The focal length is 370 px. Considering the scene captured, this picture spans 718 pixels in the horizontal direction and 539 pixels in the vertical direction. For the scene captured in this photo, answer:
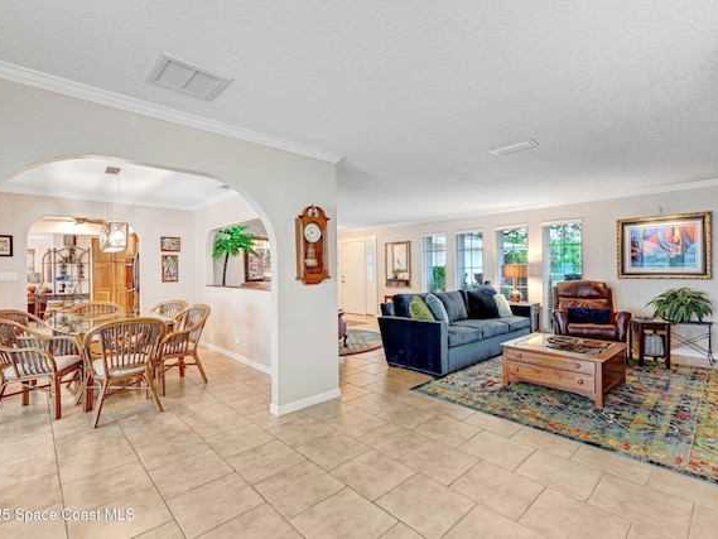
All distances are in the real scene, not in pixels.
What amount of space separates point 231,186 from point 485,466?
2.82 metres

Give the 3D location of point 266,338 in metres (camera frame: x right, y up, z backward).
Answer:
(-1.13, -0.85, -4.63)

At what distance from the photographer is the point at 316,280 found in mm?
3600

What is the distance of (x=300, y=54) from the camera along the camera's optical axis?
202 centimetres

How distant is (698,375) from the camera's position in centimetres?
417

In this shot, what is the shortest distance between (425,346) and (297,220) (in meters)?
2.18

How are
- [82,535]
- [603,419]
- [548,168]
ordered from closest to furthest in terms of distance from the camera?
[82,535]
[603,419]
[548,168]

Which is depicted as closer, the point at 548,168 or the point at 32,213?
the point at 548,168

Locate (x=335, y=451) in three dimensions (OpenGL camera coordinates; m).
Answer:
(-0.17, -1.28, -2.65)

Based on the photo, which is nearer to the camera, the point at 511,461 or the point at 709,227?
the point at 511,461

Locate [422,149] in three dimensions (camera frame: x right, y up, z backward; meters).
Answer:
(0.62, 1.17, -3.63)

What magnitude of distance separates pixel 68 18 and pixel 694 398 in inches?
211

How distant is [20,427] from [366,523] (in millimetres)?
3065

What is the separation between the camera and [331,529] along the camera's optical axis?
1866mm

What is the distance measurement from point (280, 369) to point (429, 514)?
5.94 feet

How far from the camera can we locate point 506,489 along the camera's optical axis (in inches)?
84.6

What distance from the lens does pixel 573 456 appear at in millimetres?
2491

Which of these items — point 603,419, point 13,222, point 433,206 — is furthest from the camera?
point 433,206

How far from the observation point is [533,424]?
2.98 metres

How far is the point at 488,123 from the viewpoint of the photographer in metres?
2.97

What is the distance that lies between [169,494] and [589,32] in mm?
3344

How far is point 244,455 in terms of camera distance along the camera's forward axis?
8.63 feet

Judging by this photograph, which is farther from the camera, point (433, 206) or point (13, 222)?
point (433, 206)
